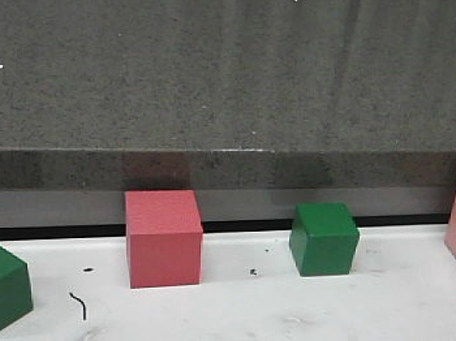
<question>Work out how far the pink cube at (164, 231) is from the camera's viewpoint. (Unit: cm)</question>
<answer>Approximately 51.9 centimetres.</answer>
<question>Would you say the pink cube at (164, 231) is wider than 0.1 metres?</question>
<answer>No.</answer>
